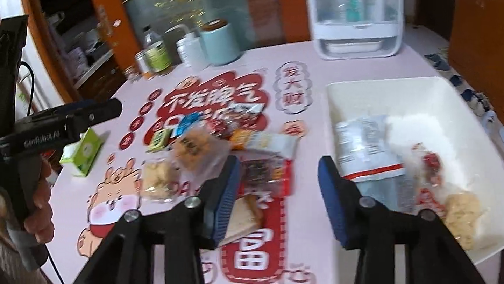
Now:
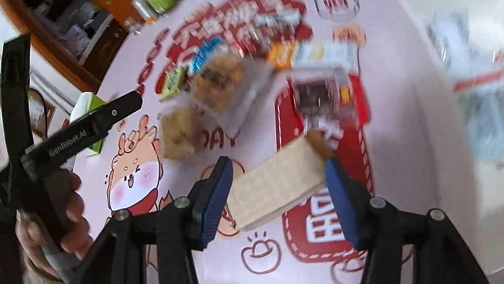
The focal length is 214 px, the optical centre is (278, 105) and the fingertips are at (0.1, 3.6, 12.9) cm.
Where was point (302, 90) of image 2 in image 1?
[249, 166]
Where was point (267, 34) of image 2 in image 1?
[234, 119]
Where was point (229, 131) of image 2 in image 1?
[194, 185]
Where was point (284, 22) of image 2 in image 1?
[249, 111]
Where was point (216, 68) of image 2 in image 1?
[192, 139]
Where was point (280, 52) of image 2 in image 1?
[239, 137]
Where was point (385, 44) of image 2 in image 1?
[321, 136]
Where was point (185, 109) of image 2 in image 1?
[165, 163]
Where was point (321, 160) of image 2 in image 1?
[253, 214]
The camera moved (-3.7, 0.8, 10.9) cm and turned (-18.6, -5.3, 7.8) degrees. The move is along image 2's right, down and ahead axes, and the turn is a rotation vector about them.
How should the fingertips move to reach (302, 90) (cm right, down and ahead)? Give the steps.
Same point in image 1: (249, 166)
Lens distortion: small
Corrected for the turn = (249, 166) rotated by (18.6, 5.3, -7.8) degrees = (273, 97)
Shift in x = 273 - 302 = -29 px
Pixels from centre = 273 - 278 = -5 px
Depth = (focal length * move right - pixels from centre * move ahead) / shift = (214 * (-3.7) - (-5) * 10.9) / (-29) = (-791.8 - (-54.5)) / (-29) = -737.3 / (-29) = 25.4 cm
Right of the camera = (x - centre x) * depth / focal length = (302 - 278) * 25.4 / 214 = 2.8 cm
Down from the camera = (y - centre y) * depth / focal length = (90 - 105) * 25.4 / 214 = -1.8 cm
Offset = (right, down, depth) - fingertips = (2.8, -1.8, 25.4) - (0.1, 3.6, 12.9) = (2.7, -5.4, 12.5) cm
Would the fingertips close on that exact spot? no
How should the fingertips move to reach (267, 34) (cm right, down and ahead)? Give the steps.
Same point in image 1: (234, 119)
Lens distortion: too large to triangulate
Depth by eye ~ 33.0 cm
Right of the camera ~ -1.9 cm
Down from the camera ~ -11.2 cm
Offset = (right, down, depth) - fingertips = (-1.9, -11.2, 33.0) - (0.1, 3.6, 12.9) = (-2.0, -14.8, 20.1) cm
Would the fingertips close on that exact spot? no
